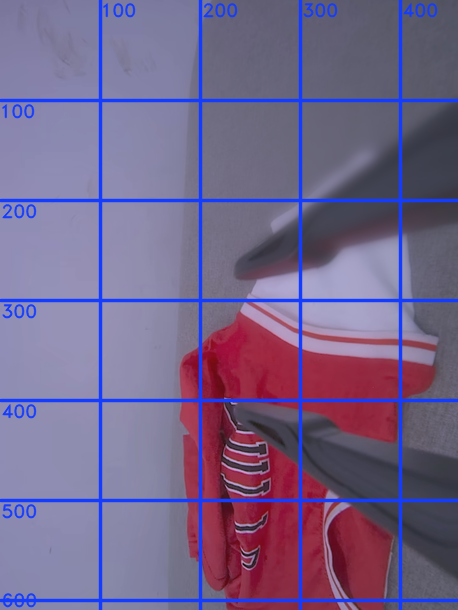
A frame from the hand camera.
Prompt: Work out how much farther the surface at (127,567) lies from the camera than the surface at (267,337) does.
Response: 36.4cm

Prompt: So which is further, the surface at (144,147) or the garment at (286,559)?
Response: the surface at (144,147)

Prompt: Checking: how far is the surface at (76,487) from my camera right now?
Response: 53.6cm

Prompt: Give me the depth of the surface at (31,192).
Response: 46.7cm

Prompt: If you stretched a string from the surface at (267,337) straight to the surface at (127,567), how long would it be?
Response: 72.3cm

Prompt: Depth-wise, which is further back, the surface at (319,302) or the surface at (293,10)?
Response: the surface at (293,10)

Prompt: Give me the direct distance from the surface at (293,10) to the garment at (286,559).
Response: 45.7cm

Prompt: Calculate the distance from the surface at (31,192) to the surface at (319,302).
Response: 46.0cm

